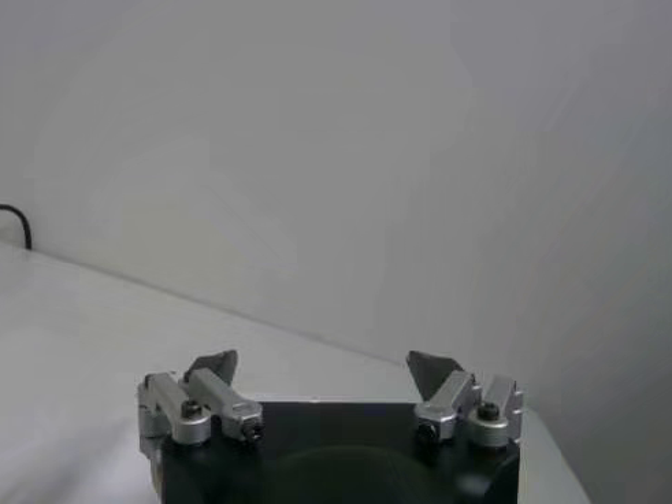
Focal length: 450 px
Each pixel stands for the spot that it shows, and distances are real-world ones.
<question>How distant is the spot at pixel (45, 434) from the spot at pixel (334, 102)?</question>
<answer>383 millimeters</answer>
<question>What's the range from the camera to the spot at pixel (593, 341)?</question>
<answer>492 millimeters</answer>
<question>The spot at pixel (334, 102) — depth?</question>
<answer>466 millimeters</answer>
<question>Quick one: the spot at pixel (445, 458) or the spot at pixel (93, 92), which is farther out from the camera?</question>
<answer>the spot at pixel (93, 92)</answer>
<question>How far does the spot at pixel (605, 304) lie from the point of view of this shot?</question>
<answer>481 millimeters</answer>
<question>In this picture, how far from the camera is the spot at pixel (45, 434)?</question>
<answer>283 millimeters</answer>
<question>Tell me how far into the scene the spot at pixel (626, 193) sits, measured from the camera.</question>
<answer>454 millimeters</answer>
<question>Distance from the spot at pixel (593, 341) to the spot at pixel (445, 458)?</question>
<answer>424 millimeters</answer>
